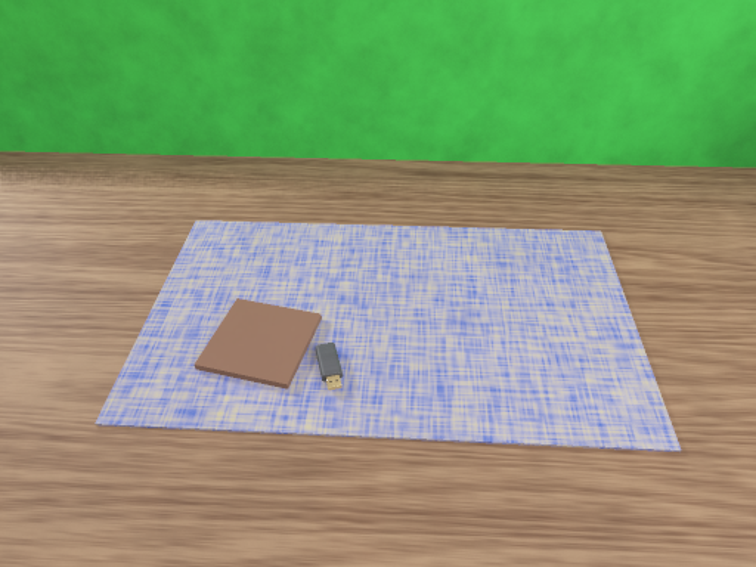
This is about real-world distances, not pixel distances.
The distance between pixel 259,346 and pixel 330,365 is 7.3 cm.
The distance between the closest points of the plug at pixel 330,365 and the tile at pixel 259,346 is 0.9 cm.
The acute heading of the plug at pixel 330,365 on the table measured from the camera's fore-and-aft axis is 13°.
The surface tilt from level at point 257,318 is 0°.
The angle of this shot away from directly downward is 48°.
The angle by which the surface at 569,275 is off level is 0°.
